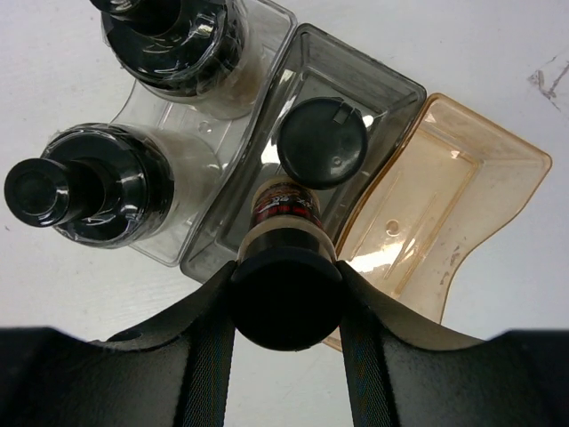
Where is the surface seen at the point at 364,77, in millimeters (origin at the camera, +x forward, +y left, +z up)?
(214, -45, 87)

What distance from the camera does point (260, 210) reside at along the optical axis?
0.17m

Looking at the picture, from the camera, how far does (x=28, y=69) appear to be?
25.2 centimetres

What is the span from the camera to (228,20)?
0.472ft

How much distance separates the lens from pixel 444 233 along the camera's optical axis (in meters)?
0.26

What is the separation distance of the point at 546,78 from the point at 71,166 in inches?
11.77

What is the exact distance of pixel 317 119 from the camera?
0.15 metres

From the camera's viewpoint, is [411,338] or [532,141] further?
[532,141]

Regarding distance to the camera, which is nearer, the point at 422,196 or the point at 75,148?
the point at 75,148

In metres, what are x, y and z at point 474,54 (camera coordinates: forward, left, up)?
(0.244, -0.129, 0.116)

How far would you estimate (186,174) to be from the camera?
0.628 ft

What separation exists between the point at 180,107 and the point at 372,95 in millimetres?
139

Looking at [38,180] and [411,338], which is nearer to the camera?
[411,338]

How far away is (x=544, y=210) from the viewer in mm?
262

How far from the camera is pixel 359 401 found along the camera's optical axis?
0.335 feet

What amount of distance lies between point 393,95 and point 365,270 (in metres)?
0.13

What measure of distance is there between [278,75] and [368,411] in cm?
16.8

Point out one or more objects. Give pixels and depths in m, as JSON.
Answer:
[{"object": "tray", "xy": [405, 89], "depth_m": 0.196}]
